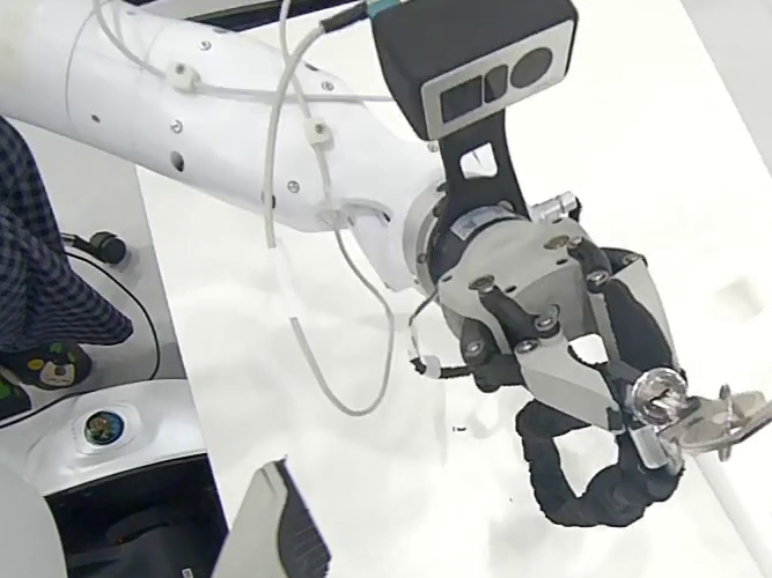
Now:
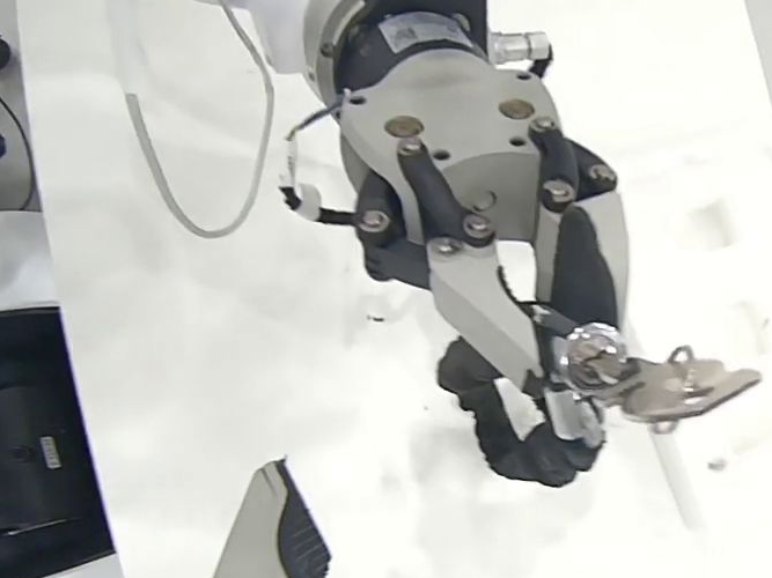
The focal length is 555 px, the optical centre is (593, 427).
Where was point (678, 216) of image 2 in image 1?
[707, 296]
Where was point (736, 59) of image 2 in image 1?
[736, 153]
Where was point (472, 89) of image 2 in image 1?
[523, 241]
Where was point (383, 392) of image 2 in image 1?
[472, 490]
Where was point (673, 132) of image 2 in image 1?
[691, 225]
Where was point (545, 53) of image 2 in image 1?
[574, 205]
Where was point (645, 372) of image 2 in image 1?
moved
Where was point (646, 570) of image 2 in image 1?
out of view
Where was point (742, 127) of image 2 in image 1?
[752, 209]
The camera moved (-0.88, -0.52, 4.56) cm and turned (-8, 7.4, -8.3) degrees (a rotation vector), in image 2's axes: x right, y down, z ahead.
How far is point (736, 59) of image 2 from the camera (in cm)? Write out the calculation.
Match in image 1: (736, 153)
Lens distortion: too large to triangulate
Depth by eye ≈ 49.2 cm
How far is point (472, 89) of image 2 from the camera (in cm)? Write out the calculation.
Match in image 1: (523, 241)
Lens distortion: too large to triangulate
Depth by eye ≈ 19.7 cm
